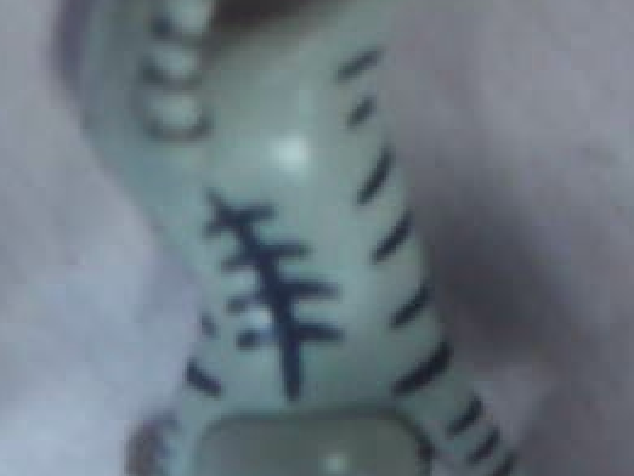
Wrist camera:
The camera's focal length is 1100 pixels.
1. Is the small grey-white striped doll located at (282, 304) less than 20 cm out from the lens?
Yes.
2. Is the point at (108, 64) less than 20 cm out from the lens?
Yes.
3. Is the point at (309, 168) less than 11 cm out from the lens?
Yes.
4. Is the point at (508, 292) less than 4 cm out from the lens?
No.
5. Is the point at (489, 450) less than 19 cm out from the lens?
Yes.
